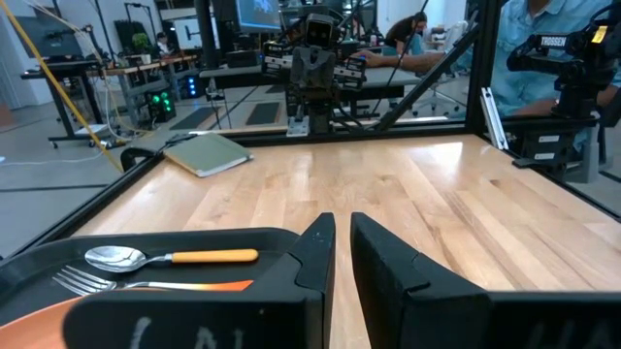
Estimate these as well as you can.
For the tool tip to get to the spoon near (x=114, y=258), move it 23.9 cm to the left, 15.5 cm down and 20.8 cm forward.
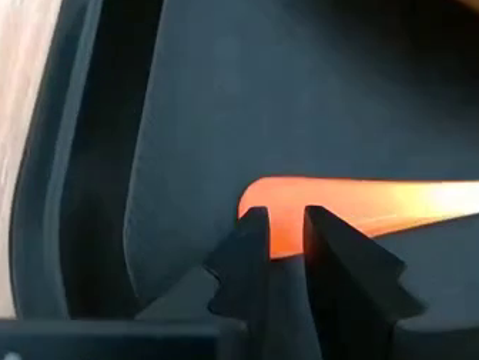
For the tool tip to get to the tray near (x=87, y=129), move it 4.6 cm to the left, 2.1 cm up and 0.7 cm forward.
